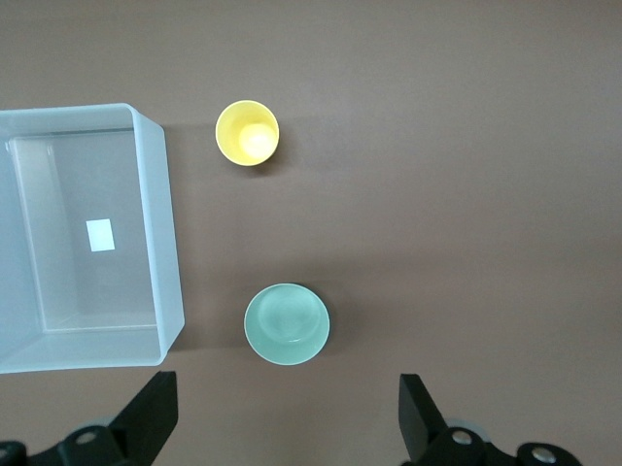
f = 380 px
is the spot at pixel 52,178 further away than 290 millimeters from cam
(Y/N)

Y

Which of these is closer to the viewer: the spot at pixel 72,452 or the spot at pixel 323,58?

Closer: the spot at pixel 72,452

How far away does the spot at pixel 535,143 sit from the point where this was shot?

I'd say 533 millimeters.

